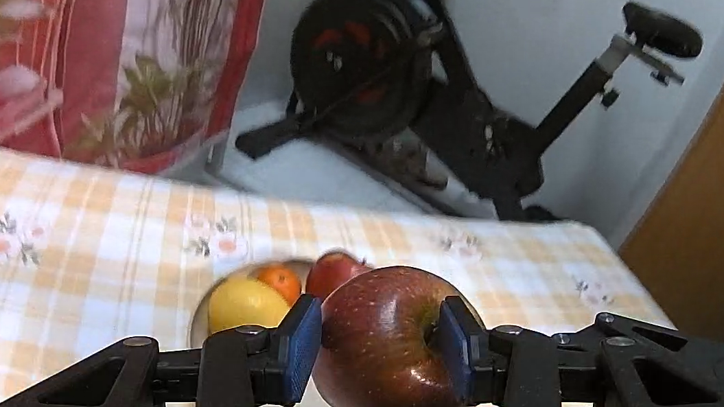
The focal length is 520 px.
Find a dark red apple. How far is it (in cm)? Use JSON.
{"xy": [378, 367], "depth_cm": 14.1}
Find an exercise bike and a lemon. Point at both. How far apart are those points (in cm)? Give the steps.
Exercise bike: at (366, 44), depth ≈ 140.4 cm
Lemon: at (237, 302), depth ≈ 34.6 cm
Difference in the image plane ≈ 48.2 cm
Depth difference = 140.4 - 34.6 = 105.8 cm
Straight-line distance = sqrt(difference in the image plane^2 + depth difference^2) = sqrt(48.2^2 + 105.8^2) = 116.3 cm
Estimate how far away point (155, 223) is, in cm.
45.2
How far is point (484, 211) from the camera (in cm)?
160.0
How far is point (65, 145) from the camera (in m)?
0.69
